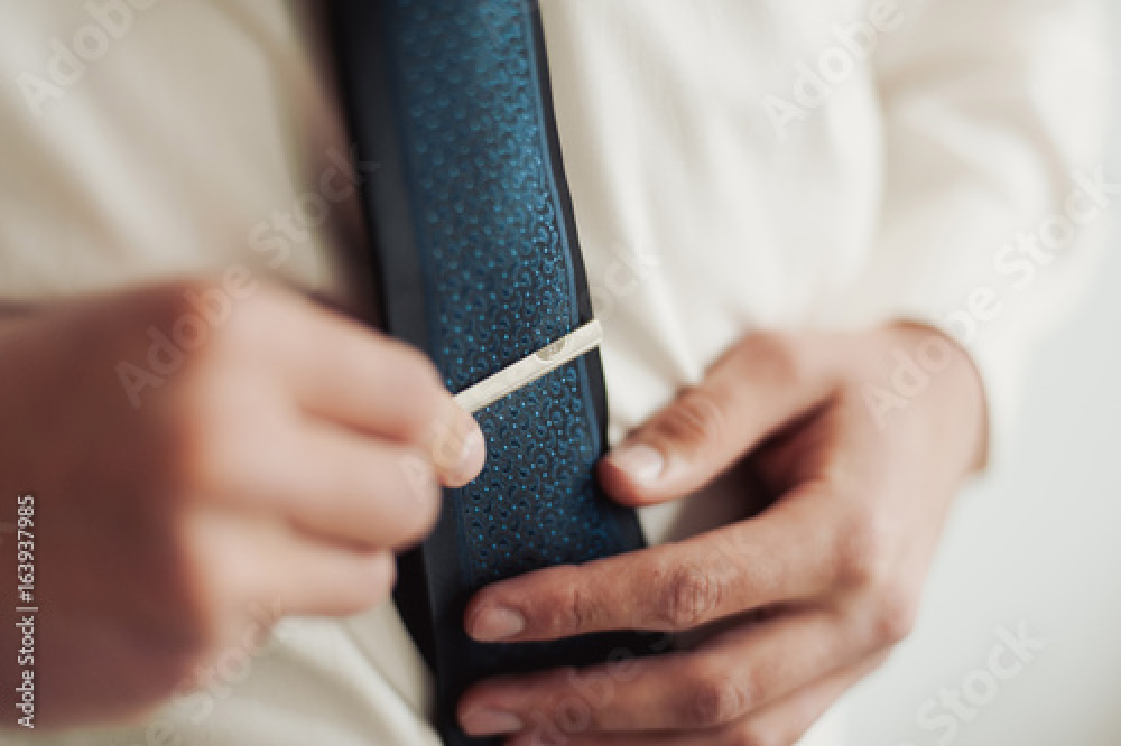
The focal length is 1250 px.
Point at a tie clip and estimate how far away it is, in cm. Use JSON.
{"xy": [532, 368], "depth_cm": 31.4}
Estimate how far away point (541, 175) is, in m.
0.307
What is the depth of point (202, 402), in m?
0.227
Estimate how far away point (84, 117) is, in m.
0.278
